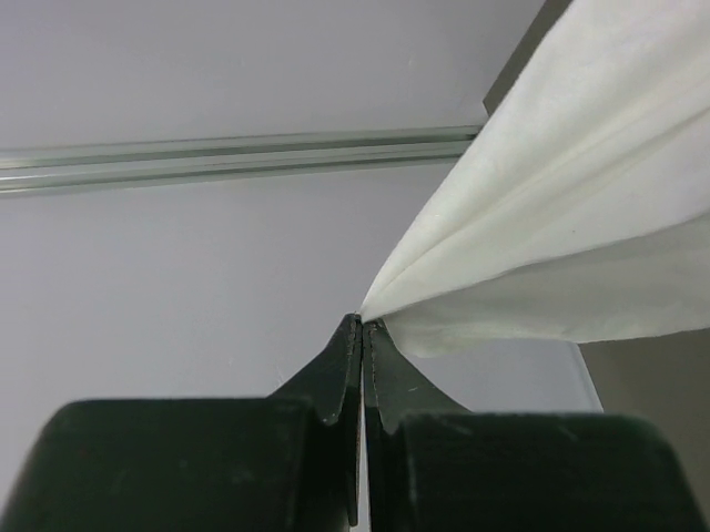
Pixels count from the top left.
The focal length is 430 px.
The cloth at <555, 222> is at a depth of 6.9 inches.
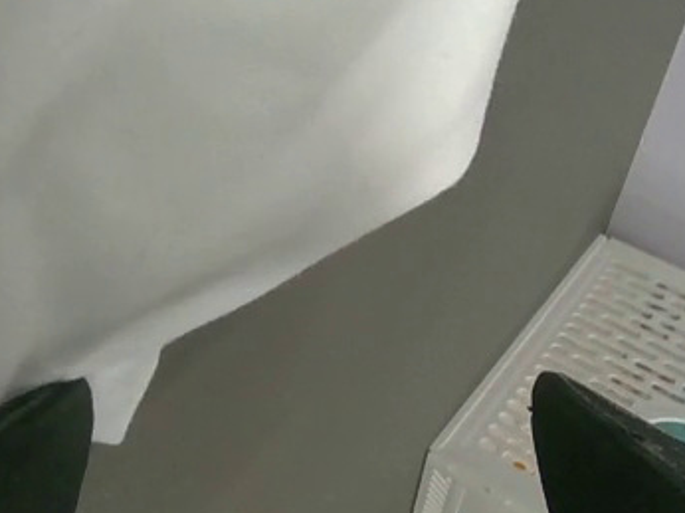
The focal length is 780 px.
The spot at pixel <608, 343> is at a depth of 20.5 inches.
